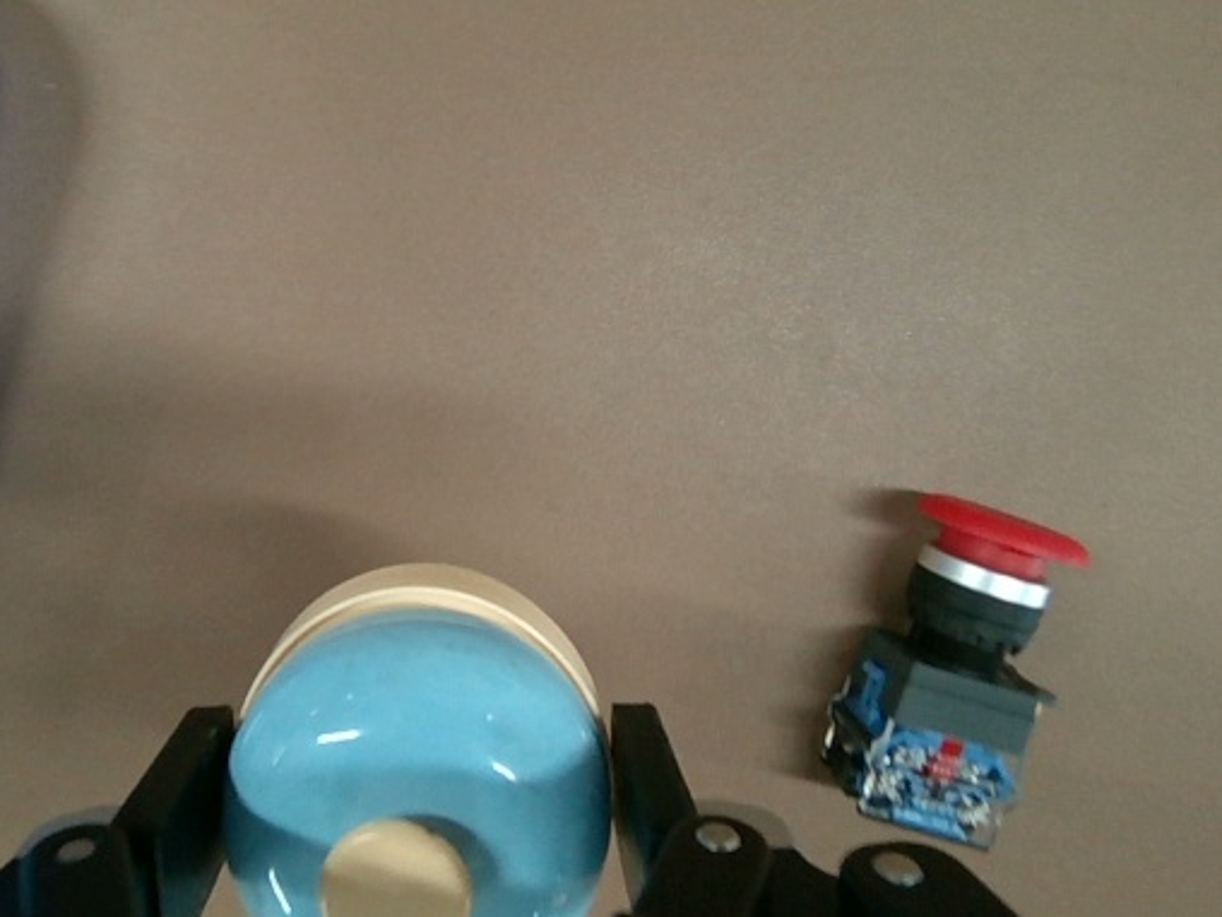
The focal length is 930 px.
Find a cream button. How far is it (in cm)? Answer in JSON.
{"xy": [393, 877], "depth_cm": 11.7}
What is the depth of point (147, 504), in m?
0.244
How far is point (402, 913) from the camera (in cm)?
11.7
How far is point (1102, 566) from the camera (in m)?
0.242
